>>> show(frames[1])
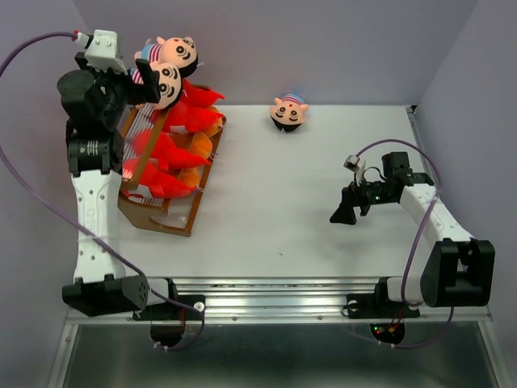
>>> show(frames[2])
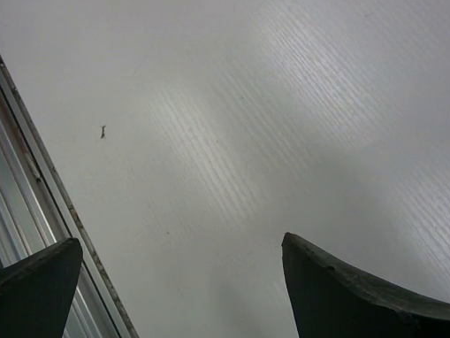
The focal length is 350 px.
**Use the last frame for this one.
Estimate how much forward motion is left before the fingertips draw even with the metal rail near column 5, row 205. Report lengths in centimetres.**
Around 16.5 cm

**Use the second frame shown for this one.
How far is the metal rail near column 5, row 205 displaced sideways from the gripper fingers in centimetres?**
20.5 cm to the left

